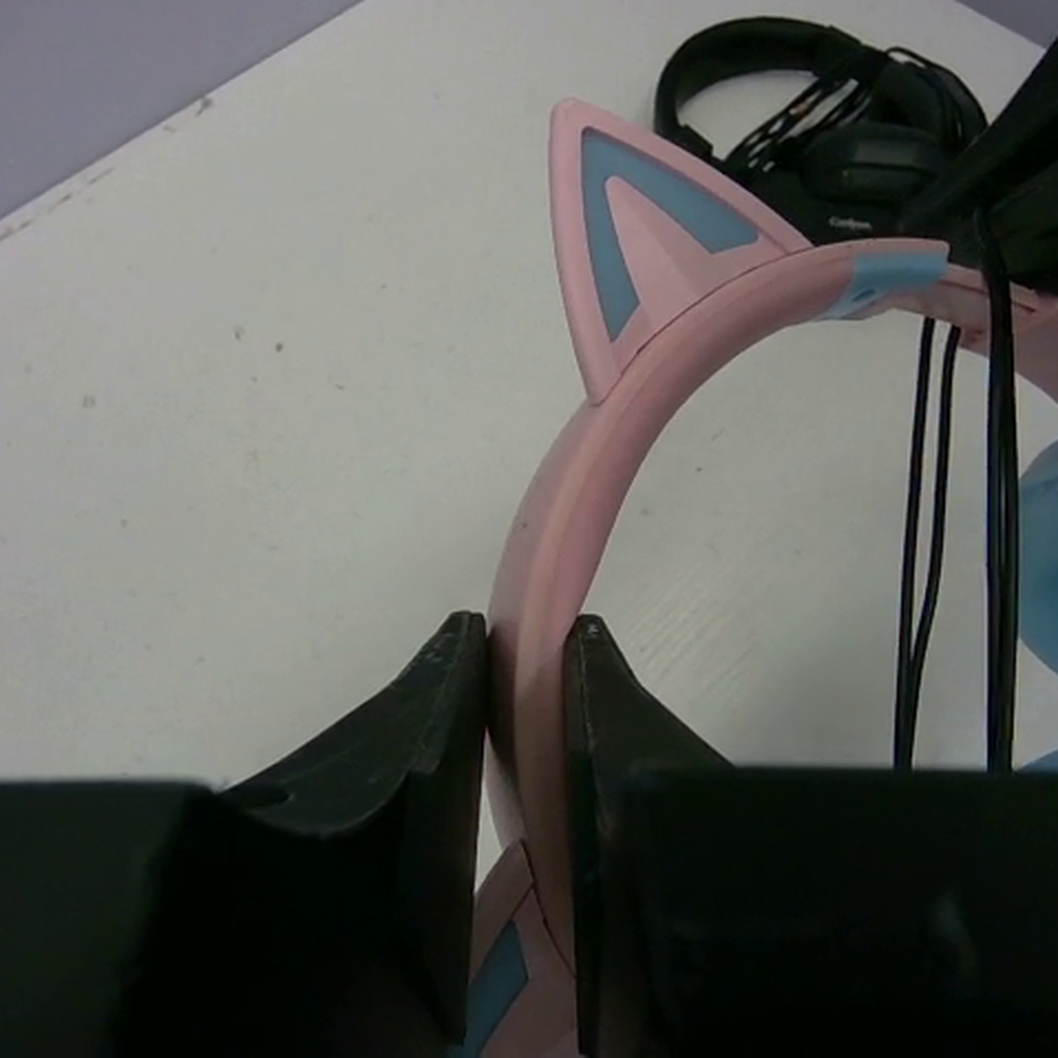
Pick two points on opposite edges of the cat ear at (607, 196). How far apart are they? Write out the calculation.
Physical size ~ 3.9 cm
Endpoints: (553, 123), (688, 306)
Size in pixels = sqrt((688 - 553)**2 + (306 - 123)**2) = 227 px
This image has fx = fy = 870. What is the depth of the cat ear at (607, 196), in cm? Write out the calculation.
Distance from the camera = focal length * physical size / size in pixels = 870 * 3.9 / 227 = 14.9 cm
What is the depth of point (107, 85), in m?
0.532
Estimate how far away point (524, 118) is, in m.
0.565
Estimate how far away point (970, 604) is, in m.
0.422
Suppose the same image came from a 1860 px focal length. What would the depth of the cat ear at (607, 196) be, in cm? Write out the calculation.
Distance from the camera = focal length * physical size / size in pixels = 1860 * 3.9 / 227 = 32.0 cm
